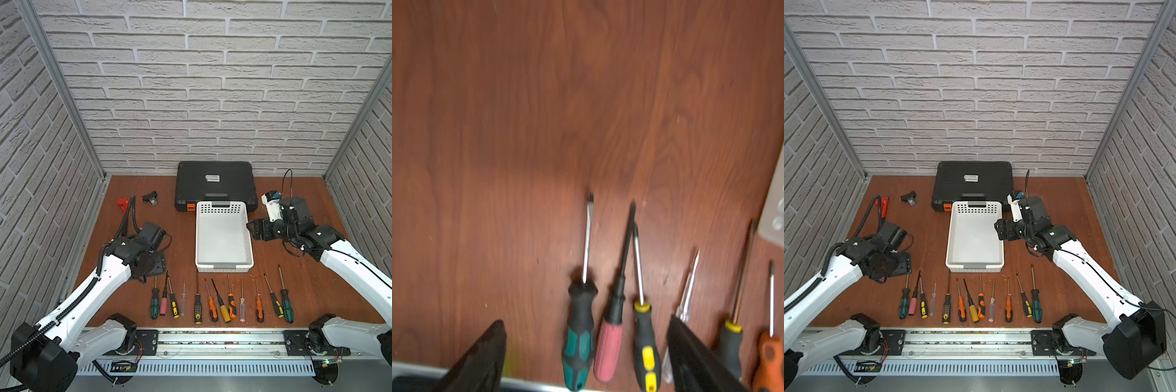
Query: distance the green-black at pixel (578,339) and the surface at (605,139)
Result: 17.2cm
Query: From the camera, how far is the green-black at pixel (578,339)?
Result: 19.9cm
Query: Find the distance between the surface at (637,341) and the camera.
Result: 21.0cm
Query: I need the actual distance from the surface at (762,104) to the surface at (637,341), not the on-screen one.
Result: 23.3cm
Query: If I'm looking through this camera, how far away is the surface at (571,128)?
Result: 19.6cm
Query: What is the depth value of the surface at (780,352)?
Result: 21.2cm
